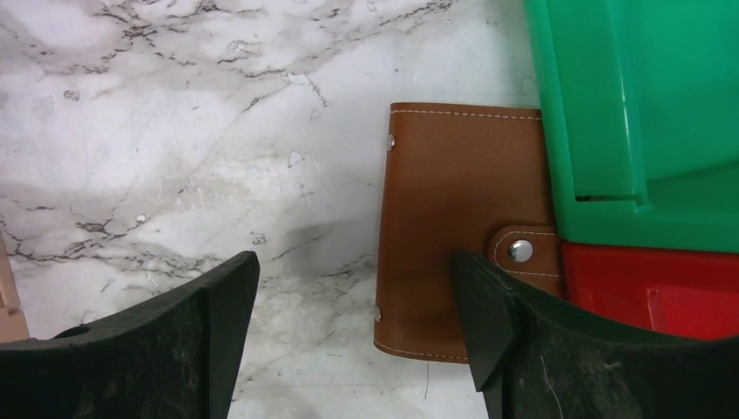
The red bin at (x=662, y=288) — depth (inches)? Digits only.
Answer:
4
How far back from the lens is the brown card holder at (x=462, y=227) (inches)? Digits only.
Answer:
6
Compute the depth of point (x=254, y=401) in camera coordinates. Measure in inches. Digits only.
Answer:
7
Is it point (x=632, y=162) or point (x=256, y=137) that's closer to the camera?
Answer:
point (x=632, y=162)
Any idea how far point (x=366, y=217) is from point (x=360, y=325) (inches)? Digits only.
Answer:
2
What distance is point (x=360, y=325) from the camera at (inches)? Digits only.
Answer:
7
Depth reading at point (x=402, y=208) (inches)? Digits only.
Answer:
6
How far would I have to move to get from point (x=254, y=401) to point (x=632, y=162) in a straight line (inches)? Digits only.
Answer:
7
